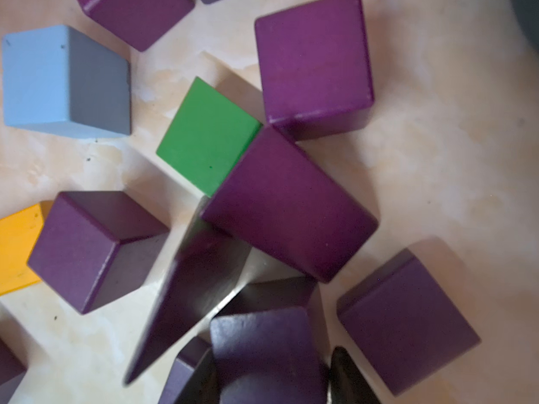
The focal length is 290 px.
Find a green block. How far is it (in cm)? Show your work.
Location: (211, 132)
Edge pixels: (178, 172), (230, 101)
Size in the image = √((230 − 178)² + (172 − 101)²) = 88 px
Actual size ≈ 2.9 cm
Depth = focal length × actual size / size in the image = 290 × 2.9 / 88 = 9.6 cm
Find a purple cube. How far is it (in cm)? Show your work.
Location: (311, 39)
Edge pixels: (260, 75), (369, 59)
Size in the image = √((369 − 260)² + (75 − 59)²) = 110 px
Actual size ≈ 2.9 cm
Depth = focal length × actual size / size in the image = 290 × 2.9 / 110 = 7.6 cm
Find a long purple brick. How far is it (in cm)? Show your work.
Location: (406, 325)
Edge pixels: (364, 354), (444, 293)
Size in the image = √((444 − 364)² + (354 − 293)²) = 101 px
Actual size ≈ 3.0 cm
Depth = focal length × actual size / size in the image = 290 × 3.0 / 101 = 8.6 cm
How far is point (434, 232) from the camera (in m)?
0.098
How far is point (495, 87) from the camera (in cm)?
9.3
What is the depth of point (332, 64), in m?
0.076
